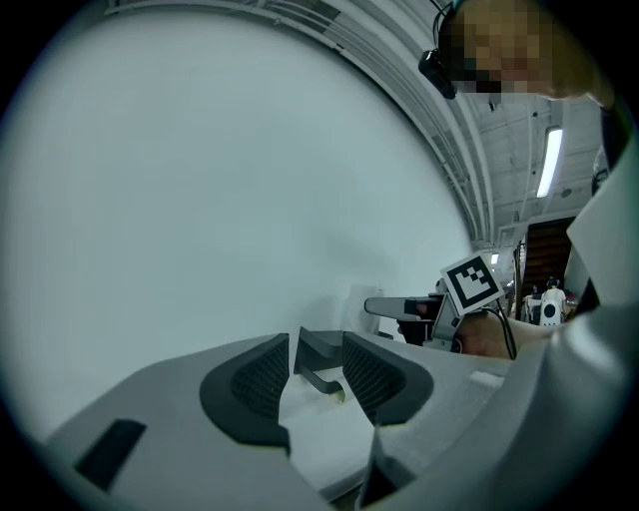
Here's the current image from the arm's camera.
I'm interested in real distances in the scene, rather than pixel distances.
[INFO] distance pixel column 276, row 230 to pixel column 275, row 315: 155 millimetres
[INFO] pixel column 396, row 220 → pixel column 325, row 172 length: 326 millimetres
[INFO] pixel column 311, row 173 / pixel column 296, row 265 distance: 219 millimetres
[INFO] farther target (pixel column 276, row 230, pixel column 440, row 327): pixel column 276, row 230
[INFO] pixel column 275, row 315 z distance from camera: 249 millimetres
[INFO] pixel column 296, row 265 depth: 282 millimetres
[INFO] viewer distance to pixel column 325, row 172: 353 millimetres
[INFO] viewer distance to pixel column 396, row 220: 516 millimetres
